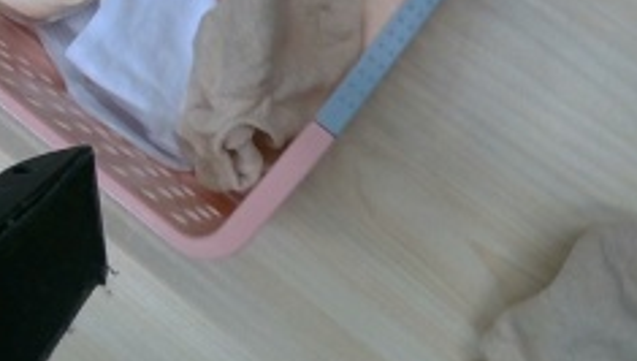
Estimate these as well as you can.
| direct distance the spot at pixel [451, 39]–the tan sock at [277, 55] | 3.9 inches. |
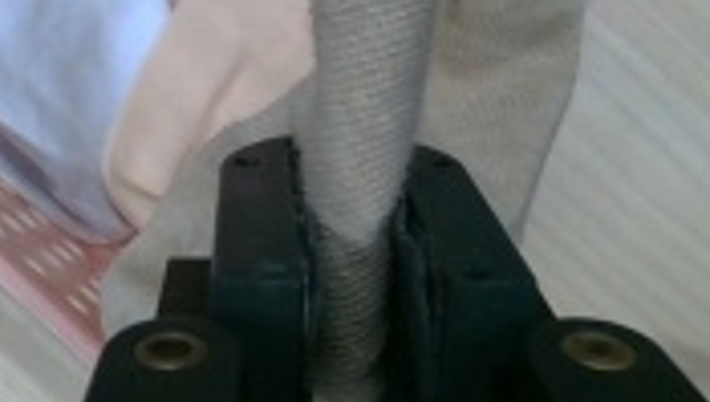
| direct distance the spot at pixel [200, 103]–the spot at pixel [598, 391] | 9.4 inches. |
